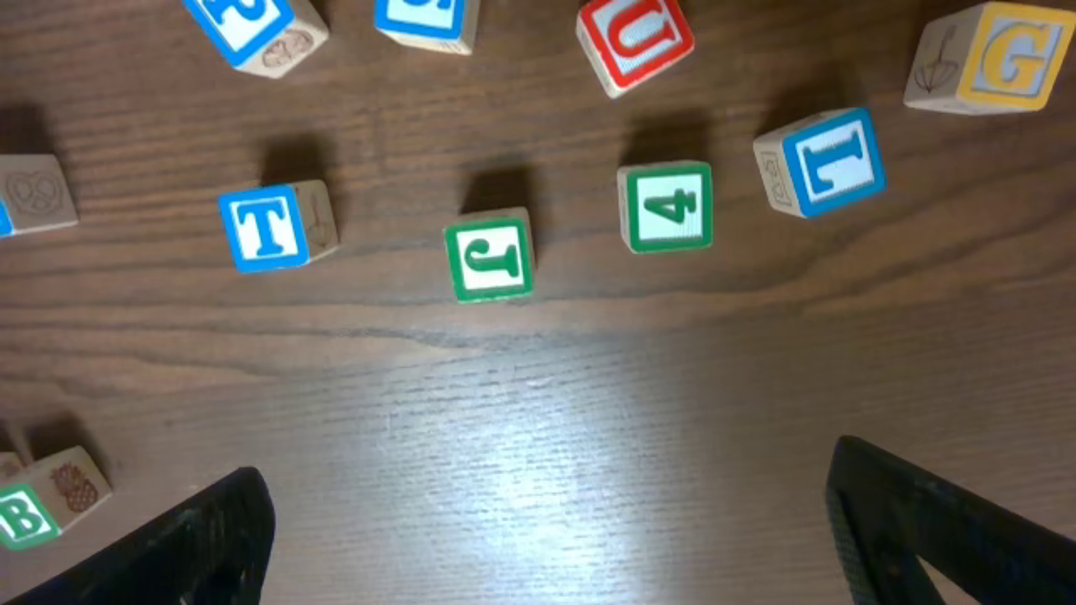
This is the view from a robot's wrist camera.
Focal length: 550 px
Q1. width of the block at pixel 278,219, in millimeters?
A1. 40 millimeters

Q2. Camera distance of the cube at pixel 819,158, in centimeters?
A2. 18.9 centimeters

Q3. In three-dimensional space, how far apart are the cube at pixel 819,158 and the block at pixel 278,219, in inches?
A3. 7.7 inches

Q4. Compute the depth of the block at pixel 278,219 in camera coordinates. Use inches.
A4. 8.0 inches

